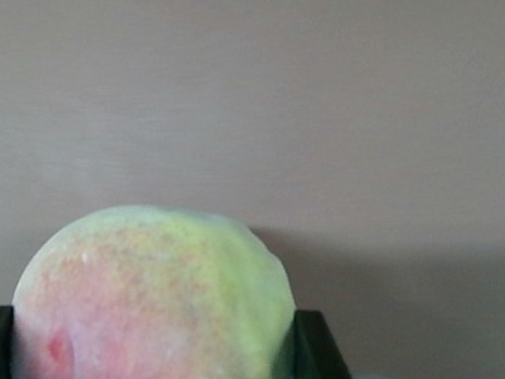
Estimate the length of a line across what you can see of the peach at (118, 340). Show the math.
Real span ~ 7.0 cm
Edges: (14, 340), (290, 340)
Span in pixels = 290 - 14 = 276 px
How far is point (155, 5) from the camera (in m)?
0.24
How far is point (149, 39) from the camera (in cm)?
24.4
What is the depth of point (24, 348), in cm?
14.4
